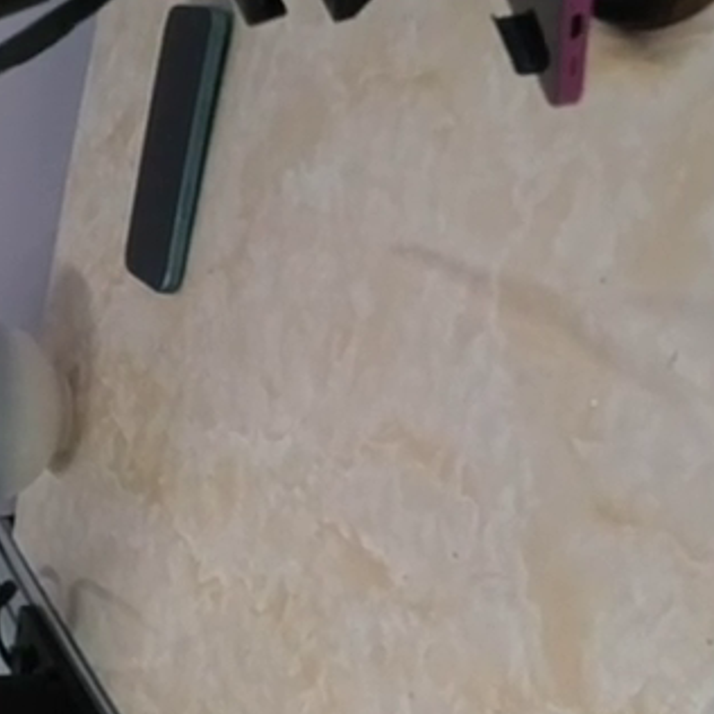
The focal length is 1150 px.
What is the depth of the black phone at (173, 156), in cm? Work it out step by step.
Actual size ≈ 14.4 cm
Edge pixels: (149, 285), (202, 8)
Size in the image = √((202 − 149)² + (285 − 8)²) = 282 px
Depth = focal length × actual size ÷ size in the image = 1150 × 14.4 ÷ 282 = 58.7 cm
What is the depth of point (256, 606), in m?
0.494
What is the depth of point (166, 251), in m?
0.575
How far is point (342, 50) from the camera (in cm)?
45.6
